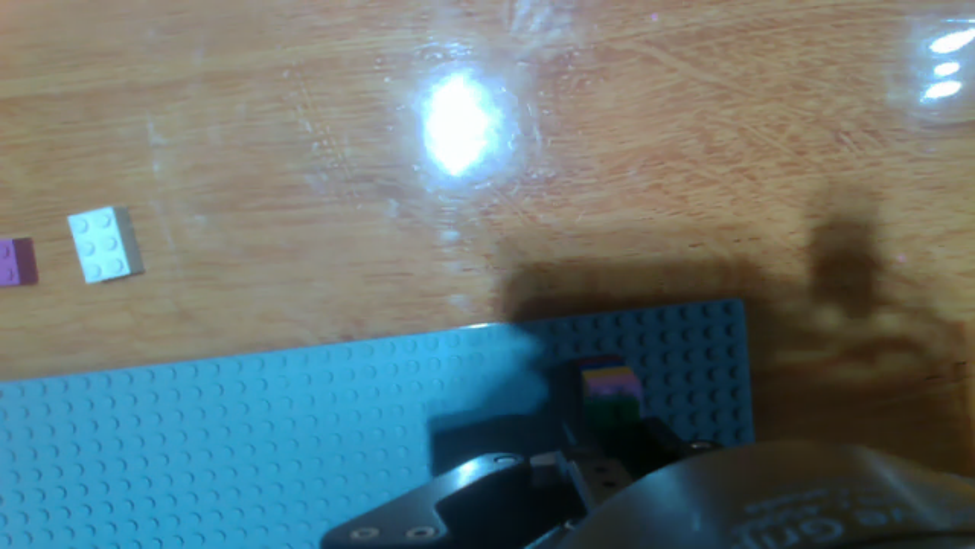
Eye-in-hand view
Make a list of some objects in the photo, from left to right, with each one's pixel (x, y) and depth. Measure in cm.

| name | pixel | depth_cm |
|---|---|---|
| purple lego brick | [17, 256] | 24.2 |
| white lego brick | [104, 240] | 24.0 |
| blue lego baseplate | [282, 449] | 25.5 |

